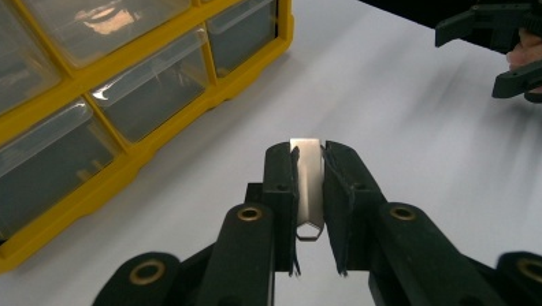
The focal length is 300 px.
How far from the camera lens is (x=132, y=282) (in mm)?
56

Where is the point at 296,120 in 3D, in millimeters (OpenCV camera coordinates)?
(30, -37, 345)

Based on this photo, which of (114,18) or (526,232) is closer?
(114,18)

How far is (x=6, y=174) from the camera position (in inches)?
7.86

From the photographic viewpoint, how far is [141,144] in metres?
0.296

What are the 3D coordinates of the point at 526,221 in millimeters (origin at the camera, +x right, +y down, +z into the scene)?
(242, 65, 275)

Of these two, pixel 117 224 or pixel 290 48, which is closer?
pixel 117 224

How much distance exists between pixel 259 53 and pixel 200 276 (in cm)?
34.5

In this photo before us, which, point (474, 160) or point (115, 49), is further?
point (474, 160)

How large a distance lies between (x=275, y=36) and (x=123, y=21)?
0.701 feet

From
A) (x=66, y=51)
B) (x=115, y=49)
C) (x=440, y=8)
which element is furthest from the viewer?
(x=440, y=8)

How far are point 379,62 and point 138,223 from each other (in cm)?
35.5

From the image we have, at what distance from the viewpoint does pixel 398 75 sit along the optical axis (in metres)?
0.389

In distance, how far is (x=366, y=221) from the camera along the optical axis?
0.075m

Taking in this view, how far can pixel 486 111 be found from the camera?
0.353 metres

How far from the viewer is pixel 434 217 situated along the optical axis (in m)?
0.278

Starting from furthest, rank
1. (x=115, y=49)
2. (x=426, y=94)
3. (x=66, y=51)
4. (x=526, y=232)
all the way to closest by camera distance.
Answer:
(x=426, y=94) > (x=526, y=232) > (x=115, y=49) > (x=66, y=51)

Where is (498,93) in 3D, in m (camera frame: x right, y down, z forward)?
(0.190, -0.050, 0.241)

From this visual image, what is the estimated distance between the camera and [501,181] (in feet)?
0.982

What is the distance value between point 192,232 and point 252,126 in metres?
0.134

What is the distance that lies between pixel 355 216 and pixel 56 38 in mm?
215

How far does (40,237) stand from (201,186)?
136mm

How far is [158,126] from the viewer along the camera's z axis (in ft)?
1.006
